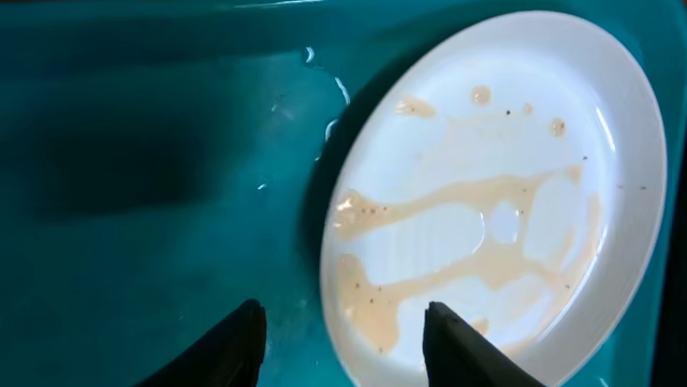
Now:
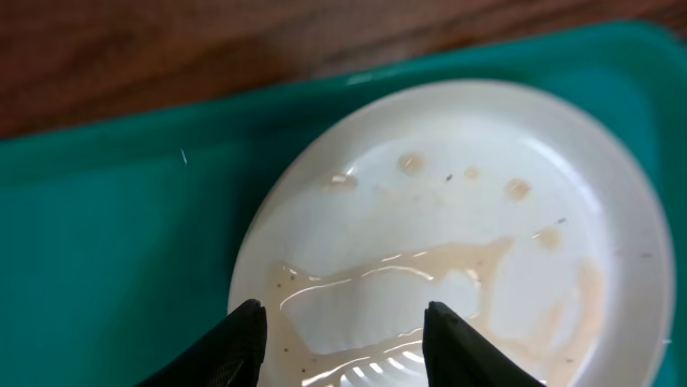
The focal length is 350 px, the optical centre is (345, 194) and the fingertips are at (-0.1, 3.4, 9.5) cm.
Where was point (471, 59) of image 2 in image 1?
out of view
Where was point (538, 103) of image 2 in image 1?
[593, 39]
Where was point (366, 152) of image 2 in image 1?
[445, 80]
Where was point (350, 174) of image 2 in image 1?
[429, 103]
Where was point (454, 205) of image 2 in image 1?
[509, 140]
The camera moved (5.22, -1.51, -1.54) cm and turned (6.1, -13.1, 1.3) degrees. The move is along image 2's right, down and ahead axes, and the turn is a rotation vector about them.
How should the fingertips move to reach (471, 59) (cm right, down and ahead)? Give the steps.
Match in image 1: out of view, so can't triangulate
Estimated depth ≈ 13.8 cm
Right of the camera = (x − centre x) × depth / focal length = (471 − 345) × 13.8 / 350 = 5.0 cm
Down from the camera = (y − centre y) × depth / focal length = (59 − 194) × 13.8 / 350 = -5.3 cm
From the fingertips = (right, down, depth) − fingertips = (5.0, -5.3, 13.8) − (-0.1, 3.4, 9.5) = (5.1, -8.7, 4.3) cm
Between the fingers? no
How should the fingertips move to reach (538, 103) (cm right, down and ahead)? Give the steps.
Match in image 1: (593, 39)
Lens distortion: small
Corrected for the turn = (593, 39) rotated by (-6.1, 13.1, -1.3) degrees = (718, 46)
Parallax in x = 718 − 538 = 180 px
Pixels from centre = 718 − 345 = 373 px
Depth = (focal length × move right − pixels from centre × move ahead) / parallax = (350 × 5.22 − 373 × (-1.54)) / 180 = (1827 − (-574.42)) / 180 = 2401.42 / 180 = 13.3 cm
Right of the camera = (x − centre x) × depth / focal length = (538 − 345) × 13.3 / 350 = 7.3 cm
Down from the camera = (y − centre y) × depth / focal length = (103 − 194) × 13.3 / 350 = -3.5 cm
From the fingertips = (right, down, depth) − fingertips = (7.3, -3.5, 13.3) − (-0.1, 3.4, 9.5) = (7.4, -6.9, 3.8) cm
Between the fingers? no
